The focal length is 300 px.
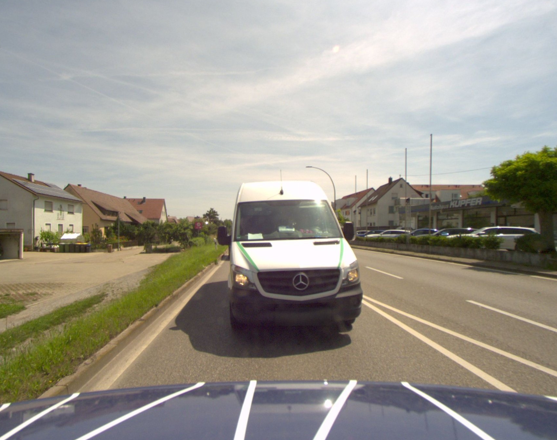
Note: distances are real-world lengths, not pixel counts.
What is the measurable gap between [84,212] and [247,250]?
53.7 meters

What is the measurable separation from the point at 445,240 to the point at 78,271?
2028cm

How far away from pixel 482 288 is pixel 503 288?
1.85 ft

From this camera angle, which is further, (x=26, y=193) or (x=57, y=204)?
(x=57, y=204)

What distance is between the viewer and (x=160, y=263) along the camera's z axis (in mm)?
19597

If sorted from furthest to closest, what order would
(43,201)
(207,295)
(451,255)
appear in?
(43,201), (451,255), (207,295)

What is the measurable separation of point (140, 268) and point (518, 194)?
60.9 ft

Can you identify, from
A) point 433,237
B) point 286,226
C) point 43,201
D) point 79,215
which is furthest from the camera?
point 79,215

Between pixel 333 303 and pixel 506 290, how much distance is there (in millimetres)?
6662

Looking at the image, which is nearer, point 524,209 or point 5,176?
point 524,209

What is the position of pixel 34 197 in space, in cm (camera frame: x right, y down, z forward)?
(-2824, -265, 3188)

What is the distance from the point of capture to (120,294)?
9.65 m

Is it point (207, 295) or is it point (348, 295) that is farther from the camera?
point (207, 295)

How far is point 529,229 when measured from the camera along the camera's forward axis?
17416 mm

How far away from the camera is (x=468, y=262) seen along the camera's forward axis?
1361cm

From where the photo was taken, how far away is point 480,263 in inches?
510

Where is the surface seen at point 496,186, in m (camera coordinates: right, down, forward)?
(8.19, -1.24, 12.10)

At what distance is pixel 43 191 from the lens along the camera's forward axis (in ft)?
112

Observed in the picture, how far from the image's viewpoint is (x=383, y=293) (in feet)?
25.6

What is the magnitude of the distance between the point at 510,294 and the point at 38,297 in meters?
13.7

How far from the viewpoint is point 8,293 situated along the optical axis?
961 cm

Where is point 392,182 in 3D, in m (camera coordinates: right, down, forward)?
(22.67, -7.49, 62.76)

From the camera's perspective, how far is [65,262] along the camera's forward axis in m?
21.9
